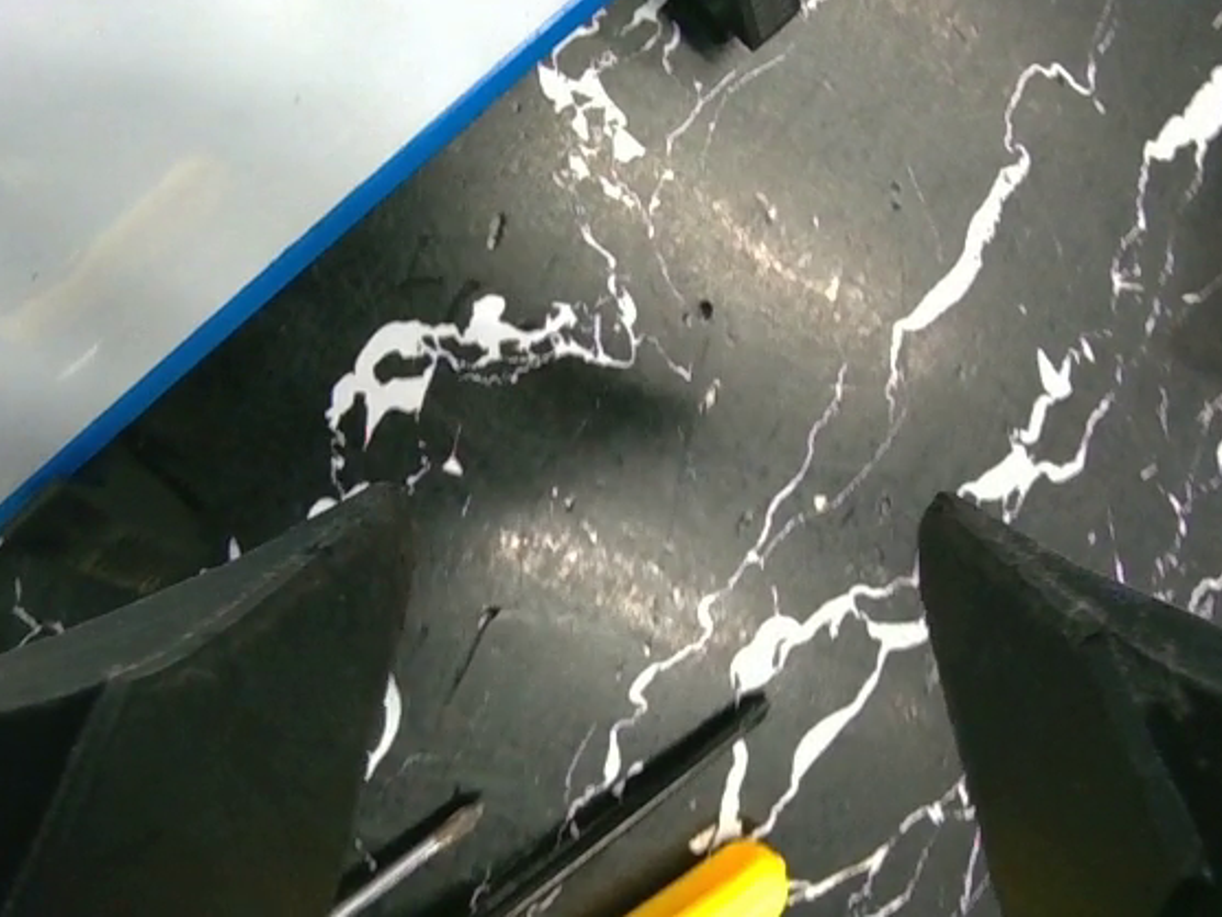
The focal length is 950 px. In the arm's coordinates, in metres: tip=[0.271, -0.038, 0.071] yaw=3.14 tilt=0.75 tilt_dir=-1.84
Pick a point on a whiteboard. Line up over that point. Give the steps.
Whiteboard: pixel (108, 60)
Spot straight below the gripper: (601, 442)
Error right in the image ≈ -0.087 m
Error up in the image ≈ 0.074 m
Image right, in the arm's axes = (cos(yaw), sin(yaw)) = (cos(3.14), sin(3.14)) = (-1.000, 0.002)
Image up, in the arm's axes = (-sin(yaw), cos(yaw)) = (-0.002, -1.000)
Move = error right × image right + error up × image up = -0.087 × (-1.000, 0.002) + 0.074 × (-0.002, -1.000) = (0.087, -0.074) m
New position = tip + move = (0.271, -0.038) + (0.087, -0.074) = (0.358, -0.112) m
Distance to move = √(0.087² + (-0.074)²) = 0.114 m
Already lined up (within 0.02 m)? 0.114 ≥ 0.02, so no
